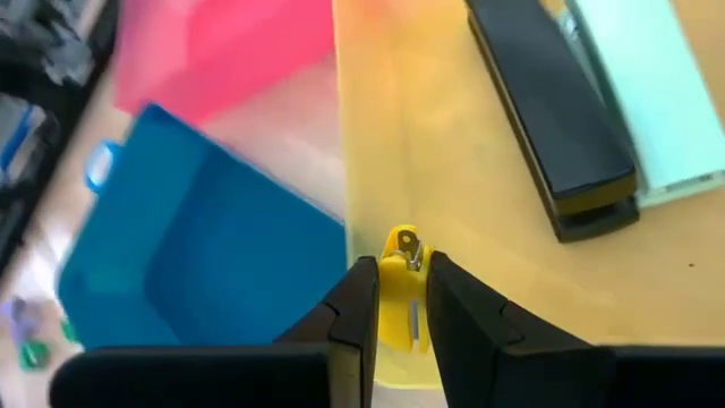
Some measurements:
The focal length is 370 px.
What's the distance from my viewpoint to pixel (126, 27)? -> 14 in.
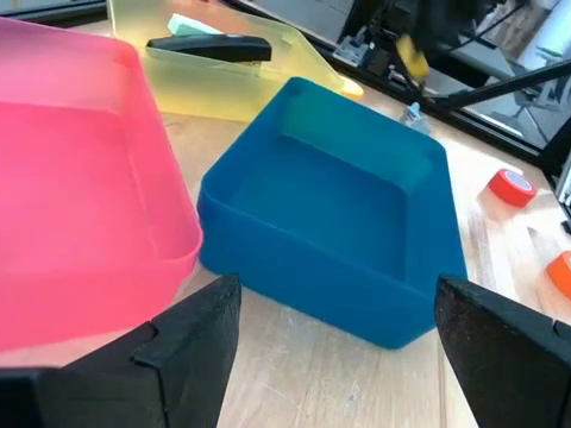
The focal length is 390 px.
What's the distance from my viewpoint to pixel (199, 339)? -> 3 in.
